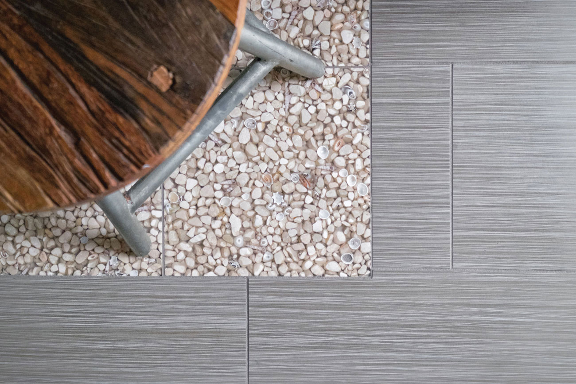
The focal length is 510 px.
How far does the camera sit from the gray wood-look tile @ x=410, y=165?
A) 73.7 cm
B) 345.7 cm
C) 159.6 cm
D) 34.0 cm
A) 73.7 cm

